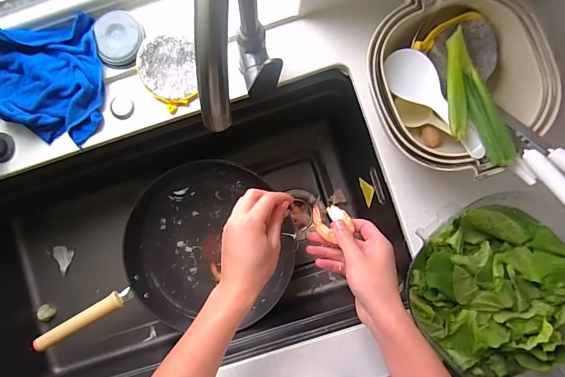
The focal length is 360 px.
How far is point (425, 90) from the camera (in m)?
0.438
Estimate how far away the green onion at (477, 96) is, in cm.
44.2
